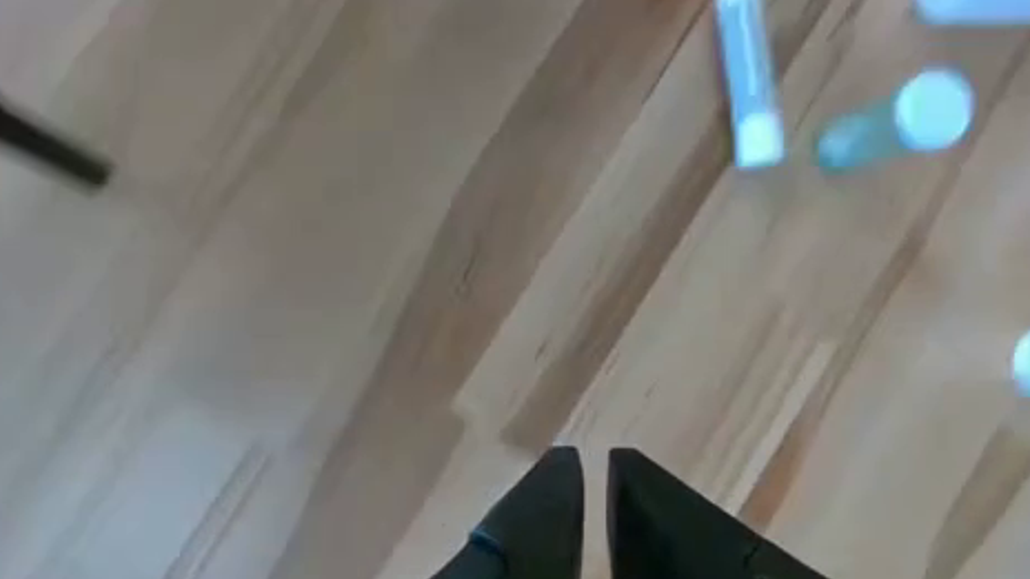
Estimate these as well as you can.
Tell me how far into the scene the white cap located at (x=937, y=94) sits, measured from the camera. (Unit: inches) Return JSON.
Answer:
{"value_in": 10.0}
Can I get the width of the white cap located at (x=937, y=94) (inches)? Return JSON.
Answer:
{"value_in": 1.1}
